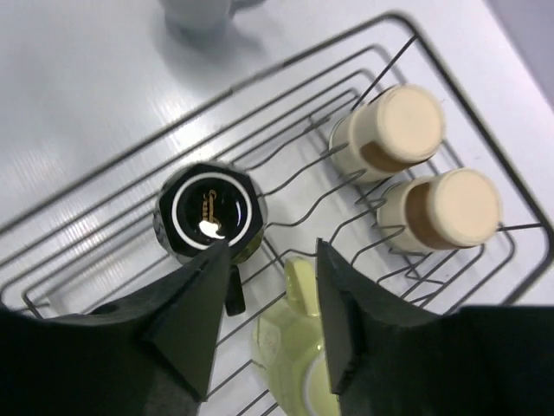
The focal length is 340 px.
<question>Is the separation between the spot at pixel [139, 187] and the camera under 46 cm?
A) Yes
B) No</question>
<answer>A)</answer>
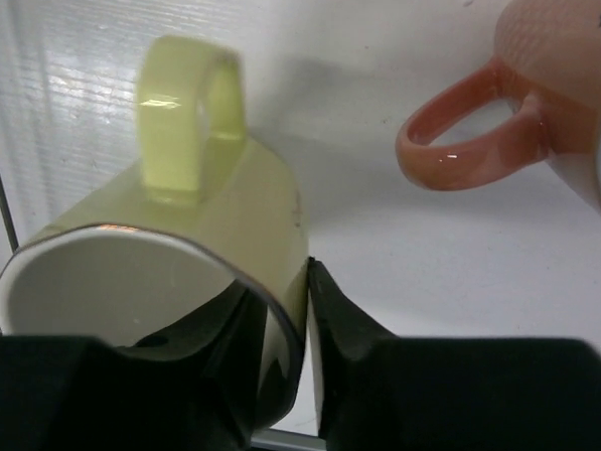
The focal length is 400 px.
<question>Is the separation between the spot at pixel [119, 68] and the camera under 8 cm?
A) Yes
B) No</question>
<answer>B)</answer>
